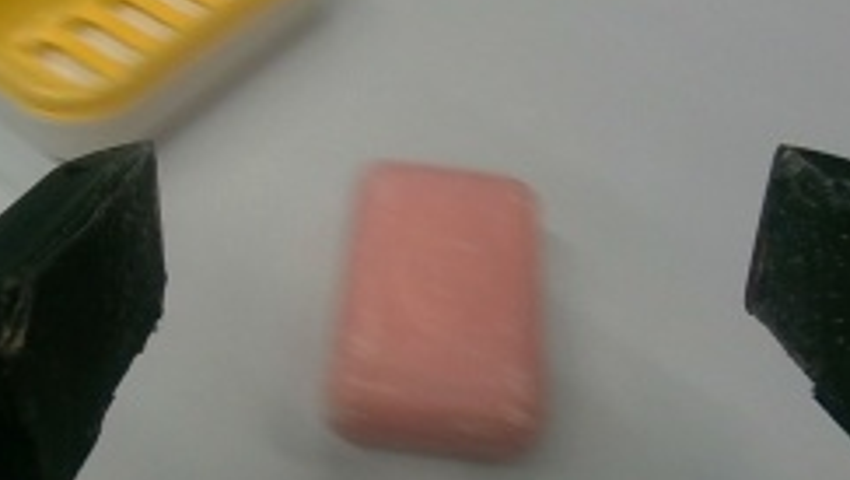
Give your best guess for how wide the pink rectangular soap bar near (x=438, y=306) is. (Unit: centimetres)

5.1 cm

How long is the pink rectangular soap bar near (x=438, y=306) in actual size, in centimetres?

7.5 cm

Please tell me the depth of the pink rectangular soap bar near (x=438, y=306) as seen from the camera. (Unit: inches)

7.3 in

